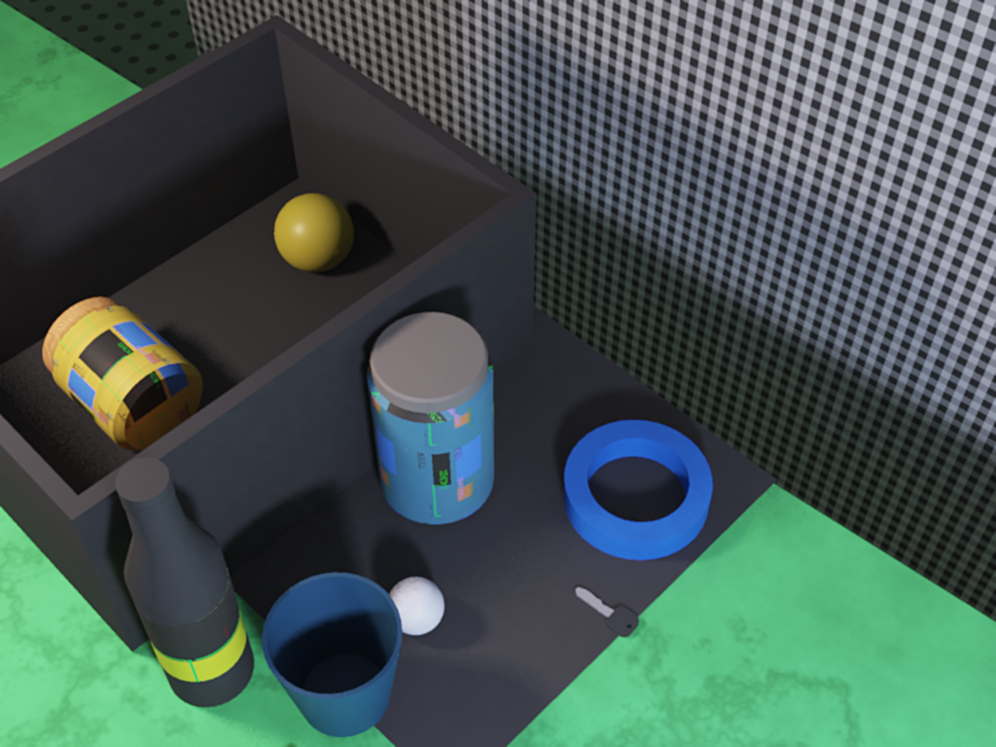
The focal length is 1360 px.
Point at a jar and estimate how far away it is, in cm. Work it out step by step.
Position in the image: (122, 373)
Edges: (83, 409), (158, 335)
Size in the image = √((158 − 83)² + (409 − 335)²) = 105 px
Physical size ≈ 7.9 cm
Distance = focal length × physical size / size in the image = 1360 × 7.9 / 105 = 102.3 cm
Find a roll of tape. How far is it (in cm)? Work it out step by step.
Position in the image: (627, 532)
Edges: (564, 485), (710, 494)
Size in the image = √((710 − 564)² + (494 − 485)²) = 146 px
Physical size ≈ 10.7 cm
Distance = focal length × physical size / size in the image = 1360 × 10.7 / 146 = 99.7 cm
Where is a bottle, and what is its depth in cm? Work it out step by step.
Position in the image: (182, 590)
Edges: (133, 597), (226, 566)
Size in the image = √((226 − 133)² + (597 − 566)²) = 98 px
Physical size ≈ 5.8 cm
Distance = focal length × physical size / size in the image = 1360 × 5.8 / 98 = 80.5 cm
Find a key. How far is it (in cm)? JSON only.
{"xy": [614, 617], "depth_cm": 96.2}
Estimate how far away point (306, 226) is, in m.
1.122
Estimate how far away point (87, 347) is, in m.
1.018
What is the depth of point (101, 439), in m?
1.061
